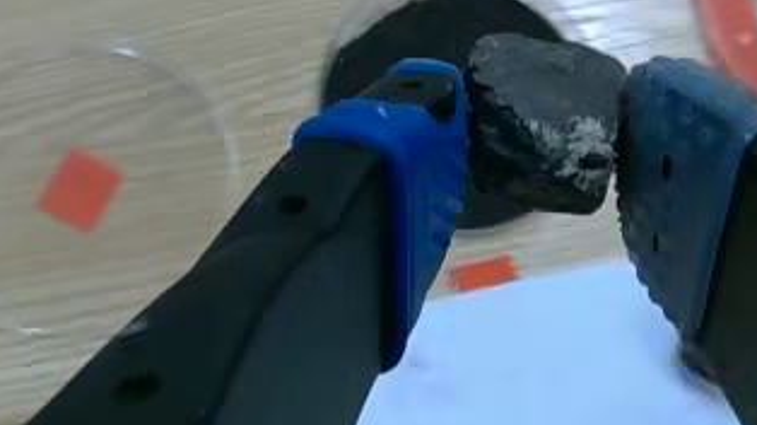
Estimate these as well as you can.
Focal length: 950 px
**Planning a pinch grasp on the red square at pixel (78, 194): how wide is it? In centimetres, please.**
1.9 centimetres

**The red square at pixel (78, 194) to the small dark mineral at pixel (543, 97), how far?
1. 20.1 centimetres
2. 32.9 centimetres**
1

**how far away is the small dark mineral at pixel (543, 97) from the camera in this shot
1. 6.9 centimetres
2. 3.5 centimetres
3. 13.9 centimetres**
3

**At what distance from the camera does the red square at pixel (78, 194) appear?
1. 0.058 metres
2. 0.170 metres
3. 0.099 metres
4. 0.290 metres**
4

